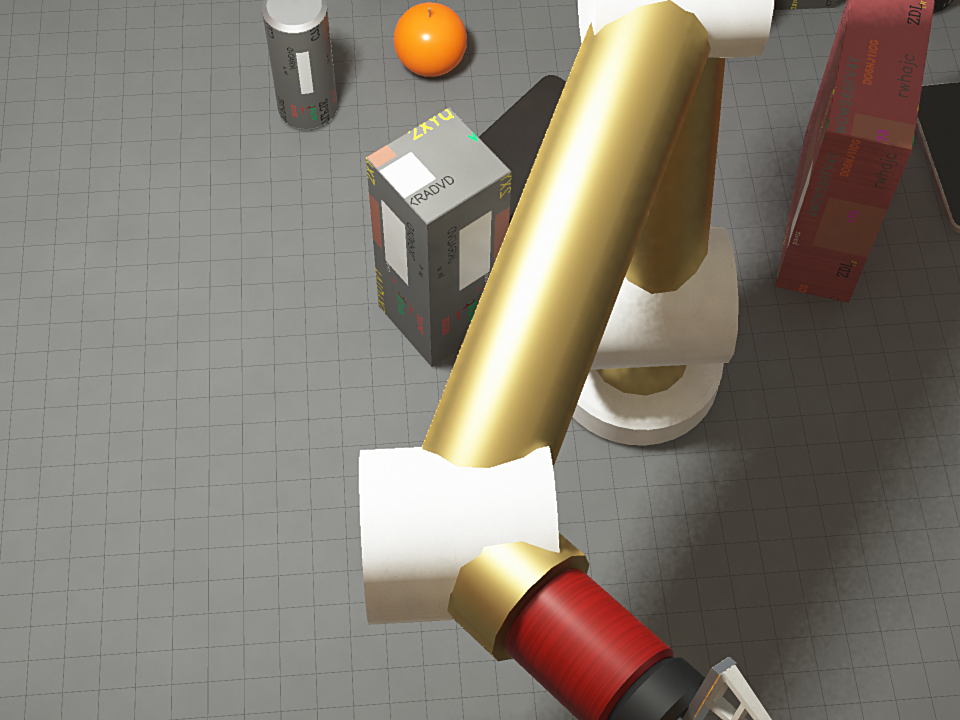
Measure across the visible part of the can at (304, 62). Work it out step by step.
Physical span ≈ 5.2 cm
Edge pixels: (271, 66), (332, 59)
Span in pixels = √((332 − 271)² + (66 − 59)²) = 61 px
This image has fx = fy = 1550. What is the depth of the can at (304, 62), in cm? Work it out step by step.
Depth = focal length × physical span / span in pixels = 1550 × 5.2 / 61 = 132.1 cm
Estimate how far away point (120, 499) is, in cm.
119.7
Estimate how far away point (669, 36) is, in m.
0.95
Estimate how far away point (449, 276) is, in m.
1.16
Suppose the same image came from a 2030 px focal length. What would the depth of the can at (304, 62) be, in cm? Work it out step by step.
Depth = focal length × physical span / span in pixels = 2030 × 5.2 / 61 = 173.0 cm
